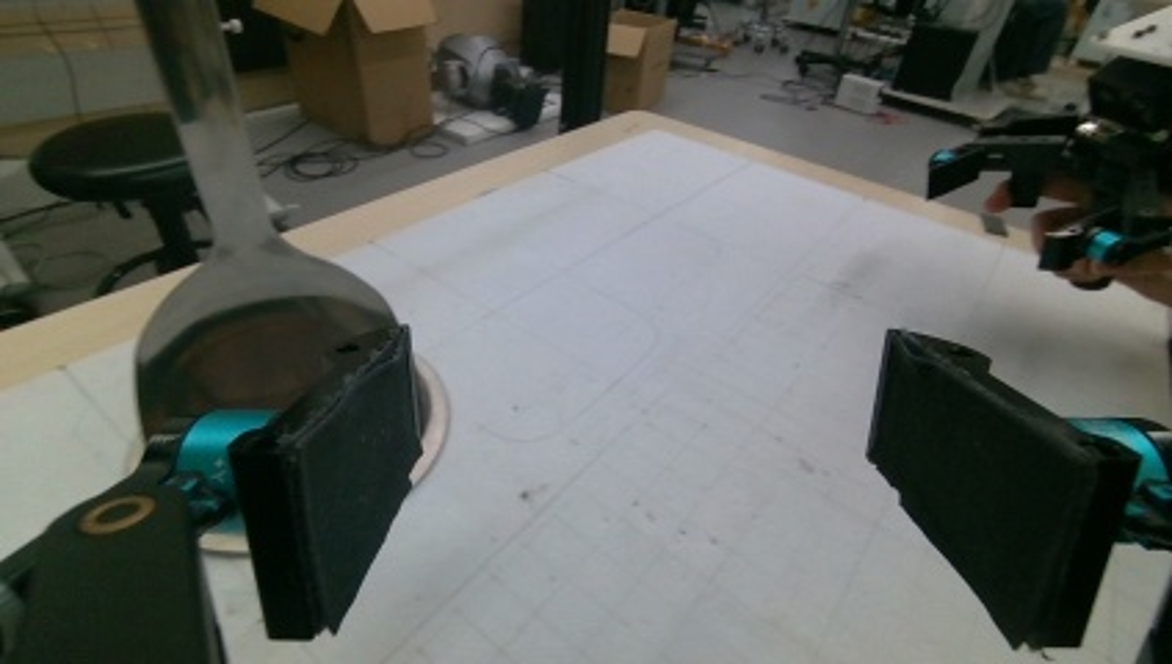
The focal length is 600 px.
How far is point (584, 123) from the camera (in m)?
1.582
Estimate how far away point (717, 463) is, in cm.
30.8
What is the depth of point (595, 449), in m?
0.309
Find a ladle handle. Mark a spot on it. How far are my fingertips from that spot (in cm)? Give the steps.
Where the fingertips would meet: at (637, 372), depth: about 11.4 cm
Ladle handle: at (222, 156), depth: about 21.1 cm
Forward = object depth - fingertip depth = 21.1 - 11.4 = 9.7 cm
Right of the fingertips: about -13.9 cm
Down from the fingertips: about -7.0 cm
Straight-line distance = sqrt(forward^2 + right^2 + down^2) = sqrt(9.7^2 + (-13.9)^2 + (-7.0)^2) = 18.3 cm
